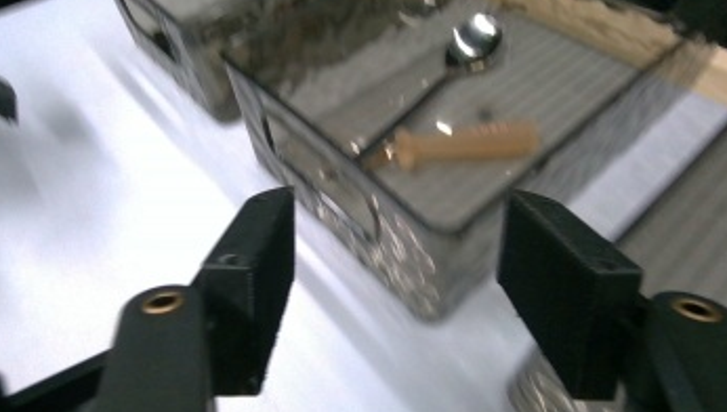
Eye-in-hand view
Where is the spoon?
The spoon is inside a see-through grey bin.
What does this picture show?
A black gripper is held open over a white surface, facing a see-through grey bin that holds a spoon and an item with a light brown handle.
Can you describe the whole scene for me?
Several smoky, see-through bins sit on a white surface, seen from just behind two black gripper fingers. The bin in the middle has a shiny spoon and something with a tan, wood-like handle lying in it. The view is slightly blurry, and parts of other bins show at the edges.
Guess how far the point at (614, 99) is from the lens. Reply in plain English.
The distance between the lens and the point at (614, 99) is 186 millimeters.
